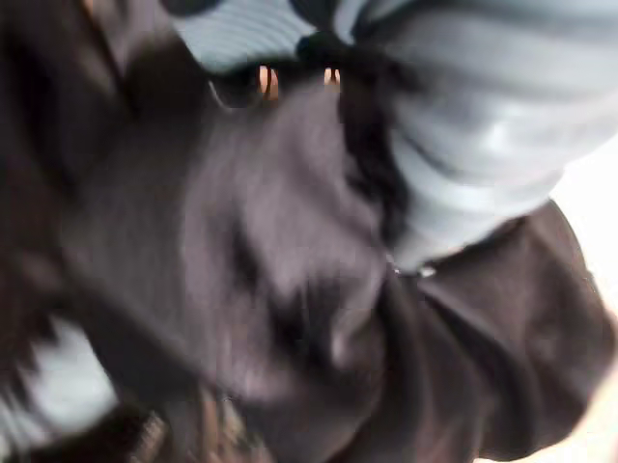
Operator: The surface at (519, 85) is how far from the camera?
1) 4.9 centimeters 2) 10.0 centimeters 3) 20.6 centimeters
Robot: 1
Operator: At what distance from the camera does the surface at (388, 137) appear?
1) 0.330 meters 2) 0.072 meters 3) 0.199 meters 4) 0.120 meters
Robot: 2
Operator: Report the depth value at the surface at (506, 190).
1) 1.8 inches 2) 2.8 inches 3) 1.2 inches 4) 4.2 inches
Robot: 2
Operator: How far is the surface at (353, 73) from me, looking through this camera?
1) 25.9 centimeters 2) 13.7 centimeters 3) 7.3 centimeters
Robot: 3
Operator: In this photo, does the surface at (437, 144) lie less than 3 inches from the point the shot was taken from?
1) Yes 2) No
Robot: 1
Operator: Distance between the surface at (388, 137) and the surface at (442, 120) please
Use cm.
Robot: 1.4 centimeters
